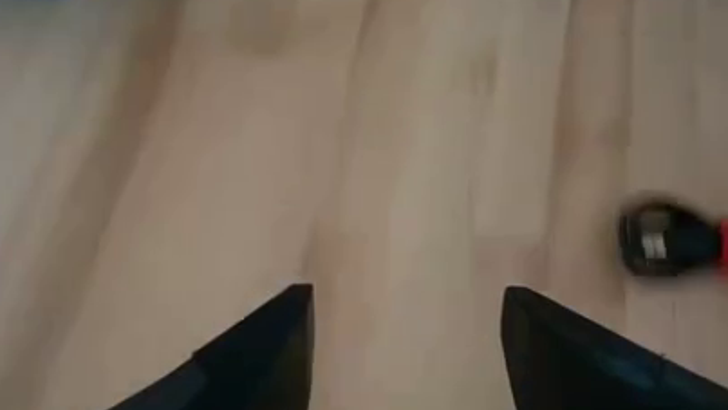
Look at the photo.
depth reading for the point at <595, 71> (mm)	400
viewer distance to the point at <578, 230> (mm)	355
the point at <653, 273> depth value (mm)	339
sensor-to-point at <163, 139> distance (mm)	351
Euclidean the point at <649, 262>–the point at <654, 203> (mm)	37
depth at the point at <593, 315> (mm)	336
